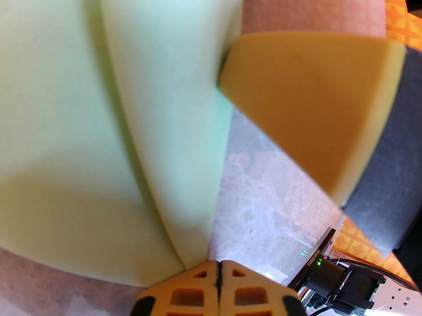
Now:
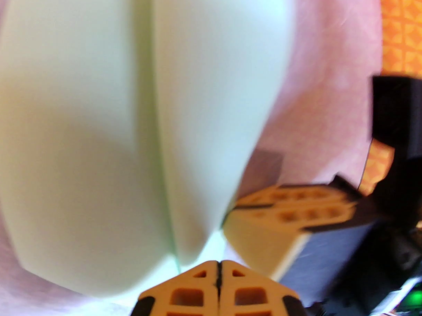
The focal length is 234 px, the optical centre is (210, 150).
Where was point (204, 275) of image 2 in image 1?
on the gripper
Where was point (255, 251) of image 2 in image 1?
[306, 102]
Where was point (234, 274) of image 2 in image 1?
on the gripper
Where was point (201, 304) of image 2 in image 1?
on the gripper
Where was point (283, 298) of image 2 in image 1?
on the gripper
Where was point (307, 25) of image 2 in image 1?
out of view
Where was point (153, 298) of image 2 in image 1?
on the gripper
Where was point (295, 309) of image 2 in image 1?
on the gripper
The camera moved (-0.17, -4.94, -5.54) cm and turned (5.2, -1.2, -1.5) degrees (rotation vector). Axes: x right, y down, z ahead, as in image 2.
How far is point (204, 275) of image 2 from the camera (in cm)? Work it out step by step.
In image 1: it moves with the camera, so can't triangulate
Depth by eye ≈ 7.8 cm
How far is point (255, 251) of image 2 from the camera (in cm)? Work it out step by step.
In image 1: (306, 102)
Lens distortion: too large to triangulate
Depth by eye ≈ 9.4 cm
